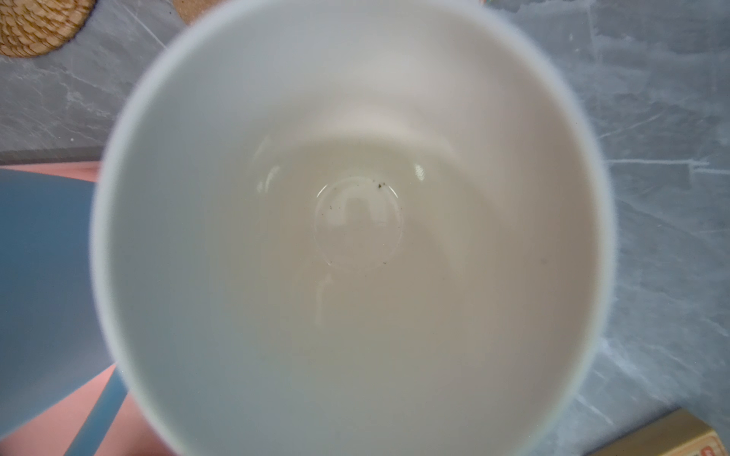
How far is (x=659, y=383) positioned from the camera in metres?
0.140

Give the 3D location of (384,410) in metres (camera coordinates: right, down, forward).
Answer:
(0.007, 0.047, 0.067)

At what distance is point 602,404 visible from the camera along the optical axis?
143mm

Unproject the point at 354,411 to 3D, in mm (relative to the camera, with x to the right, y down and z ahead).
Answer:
(0, 47, 68)

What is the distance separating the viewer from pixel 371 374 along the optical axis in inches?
3.12

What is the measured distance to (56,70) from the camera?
0.154 metres

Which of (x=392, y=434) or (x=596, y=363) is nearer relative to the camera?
(x=392, y=434)

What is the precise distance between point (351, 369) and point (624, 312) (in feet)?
0.518

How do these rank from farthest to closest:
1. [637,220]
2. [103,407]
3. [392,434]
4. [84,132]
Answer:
[84,132] → [637,220] → [103,407] → [392,434]

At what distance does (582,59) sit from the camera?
0.132 meters

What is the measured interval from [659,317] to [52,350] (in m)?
0.260

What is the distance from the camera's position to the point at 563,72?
5.24 inches

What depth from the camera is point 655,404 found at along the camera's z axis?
0.141m

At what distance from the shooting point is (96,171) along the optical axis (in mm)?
149

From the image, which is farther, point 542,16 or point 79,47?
point 79,47

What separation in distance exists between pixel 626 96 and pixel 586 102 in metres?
0.019

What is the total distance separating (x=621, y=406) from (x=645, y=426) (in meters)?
0.016
